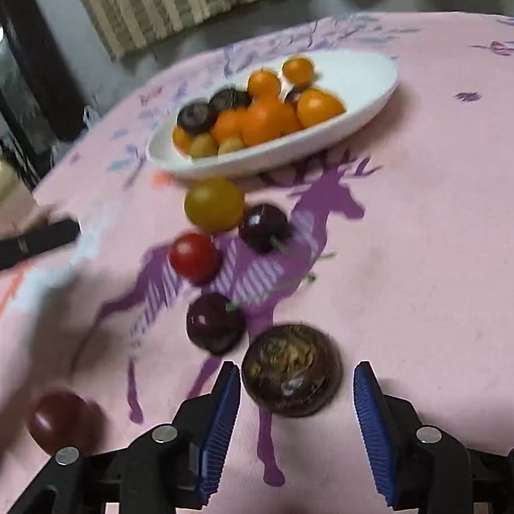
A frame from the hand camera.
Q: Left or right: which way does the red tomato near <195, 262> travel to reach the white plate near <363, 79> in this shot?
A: right
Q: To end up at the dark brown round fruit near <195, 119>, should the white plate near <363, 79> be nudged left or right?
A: left
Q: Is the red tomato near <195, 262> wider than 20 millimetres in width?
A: yes
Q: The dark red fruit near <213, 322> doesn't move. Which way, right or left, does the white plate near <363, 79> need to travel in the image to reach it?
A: left
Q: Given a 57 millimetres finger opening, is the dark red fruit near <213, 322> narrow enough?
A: yes
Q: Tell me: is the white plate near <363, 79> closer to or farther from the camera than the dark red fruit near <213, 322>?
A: farther
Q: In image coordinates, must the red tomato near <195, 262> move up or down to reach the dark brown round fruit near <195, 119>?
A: up
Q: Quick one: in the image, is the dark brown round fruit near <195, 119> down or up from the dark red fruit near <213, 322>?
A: up
